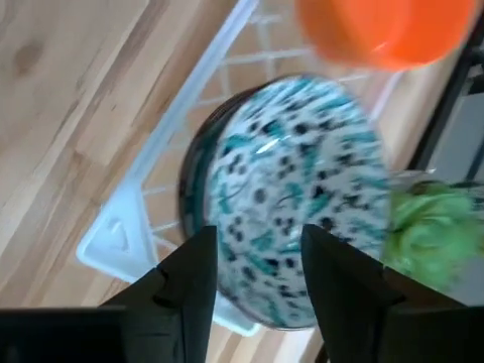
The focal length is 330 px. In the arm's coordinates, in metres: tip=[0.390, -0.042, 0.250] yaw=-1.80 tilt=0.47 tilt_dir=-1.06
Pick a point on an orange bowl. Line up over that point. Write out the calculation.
Orange bowl: at (385, 30)
Spot straight below the gripper: (215, 216)
Offset right in the image ≈ 0.137 m
Offset up in the image ≈ 0.120 m
Image right, in the arm's axes = (cos(yaw), sin(yaw)) = (cos(-1.80), sin(-1.80)) = (-0.227, -0.974)
Image up, in the arm's axes = (-sin(yaw), cos(yaw)) = (0.974, -0.227)
Move = offset right × image right + offset up × image up = 0.137 × (-0.227, -0.974) + 0.120 × (0.974, -0.227) = (0.086, -0.161) m
Goal = tip + move = (0.390, -0.042) + (0.086, -0.161) = (0.476, -0.203) m
Length of the move = √(0.086² + (-0.161)²) = 0.183 m
Lined up before moving (within 0.02 m)? 0.183 ≥ 0.02, so no
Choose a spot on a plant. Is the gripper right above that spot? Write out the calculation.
Plant: at (433, 227)
Spot straight below the gripper: (215, 216)
Offset right in the image ≈ 0.223 m
Offset up in the image ≈ -0.030 m
Image right, in the arm's axes = (cos(yaw), sin(yaw)) = (cos(-1.80), sin(-1.80)) = (-0.227, -0.974)
Image up, in the arm's axes = (-sin(yaw), cos(yaw)) = (0.974, -0.227)
Move = offset right × image right + offset up × image up = 0.223 × (-0.227, -0.974) + (-0.030) × (0.974, -0.227) = (-0.080, -0.210) m
Goal = tip + move = (0.390, -0.042) + (-0.080, -0.210) = (0.310, -0.252) m
Length of the move = √((-0.080)² + (-0.210)²) = 0.225 m
Lined up (within 0.02 m)? 0.225 ≥ 0.02, so no
